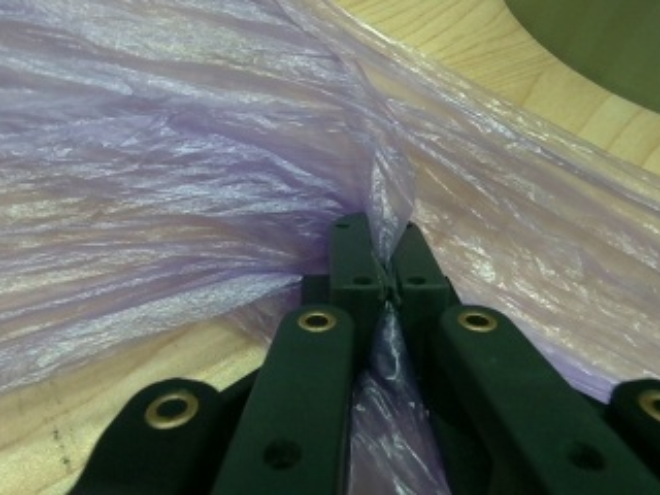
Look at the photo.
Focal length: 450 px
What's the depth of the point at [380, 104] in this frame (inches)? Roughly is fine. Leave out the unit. 5
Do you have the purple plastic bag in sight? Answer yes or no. yes
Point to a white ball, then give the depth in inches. no white ball in view
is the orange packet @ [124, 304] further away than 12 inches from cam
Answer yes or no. not in frame
